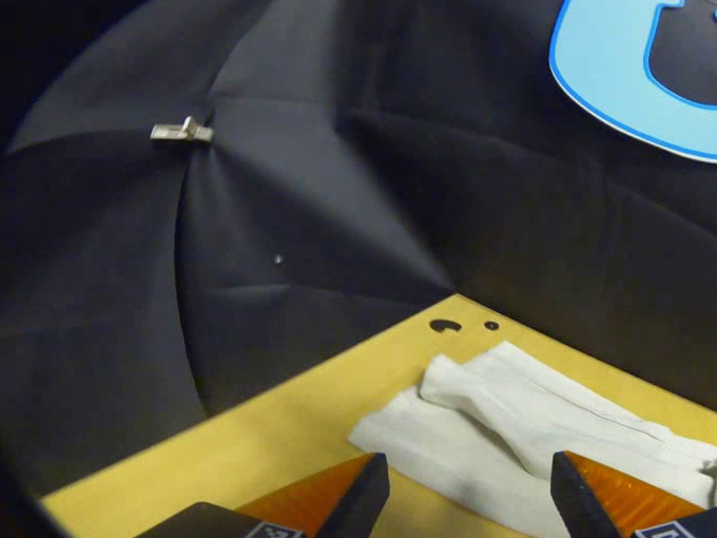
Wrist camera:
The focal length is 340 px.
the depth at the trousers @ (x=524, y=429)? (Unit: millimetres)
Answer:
around 239 millimetres
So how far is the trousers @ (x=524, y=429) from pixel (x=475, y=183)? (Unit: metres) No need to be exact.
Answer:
around 0.35 metres
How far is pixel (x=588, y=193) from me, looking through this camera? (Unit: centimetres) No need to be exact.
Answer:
around 32 centimetres
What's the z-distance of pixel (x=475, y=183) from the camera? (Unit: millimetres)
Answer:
around 423 millimetres
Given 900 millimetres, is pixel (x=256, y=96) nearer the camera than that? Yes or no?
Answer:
yes
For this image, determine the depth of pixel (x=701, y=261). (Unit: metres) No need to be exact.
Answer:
around 0.23 metres
